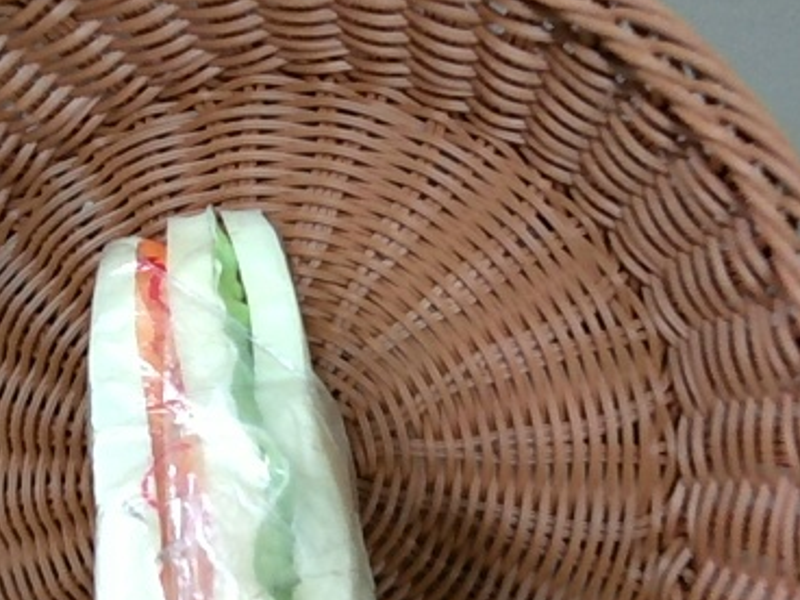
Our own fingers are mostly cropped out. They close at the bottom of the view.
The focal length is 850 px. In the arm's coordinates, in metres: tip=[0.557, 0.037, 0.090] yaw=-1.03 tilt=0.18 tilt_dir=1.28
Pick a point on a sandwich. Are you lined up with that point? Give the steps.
Sandwich: pixel (220, 555)
Spot straight below the gripper: (281, 595)
Offset right in the picture ≈ -0.009 m
Offset up in the picture ≈ 0.011 m
Picture right, in the arm's axes = (cos(yaw), sin(yaw)) = (cos(-1.03), sin(-1.03)) = (0.515, -0.857)
Picture up, in the arm's axes = (-sin(yaw), cos(yaw)) = (0.857, 0.515)
Move = offset right × picture right + offset up × picture up = -0.009 × (0.515, -0.857) + 0.011 × (0.857, 0.515) = (0.005, 0.013) m
New position = tip + move = (0.557, 0.037) + (0.005, 0.013) = (0.562, 0.050) m
Length of the move = √(0.005² + 0.013²) = 0.014 m
Lined up (within 0.02 m)? 0.014 < 0.02, so yes
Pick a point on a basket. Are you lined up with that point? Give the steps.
Basket: pixel (577, 251)
Spot straight below the gripper: (281, 595)
Offset right in the picture ≈ 0.069 m
Offset up in the picture ≈ 0.069 m
Picture right, in the arm's axes = (cos(yaw), sin(yaw)) = (cos(-1.03), sin(-1.03)) = (0.515, -0.857)
Picture up, in the arm's axes = (-sin(yaw), cos(yaw)) = (0.857, 0.515)
Move = offset right × picture right + offset up × picture up = 0.069 × (0.515, -0.857) + 0.069 × (0.857, 0.515) = (0.095, -0.024) m
New position = tip + move = (0.557, 0.037) + (0.095, -0.024) = (0.652, 0.013) m
Length of the move = √(0.095² + (-0.024)²) = 0.098 m
Lined up (within 0.02 m)? 0.098 ≥ 0.02, so no
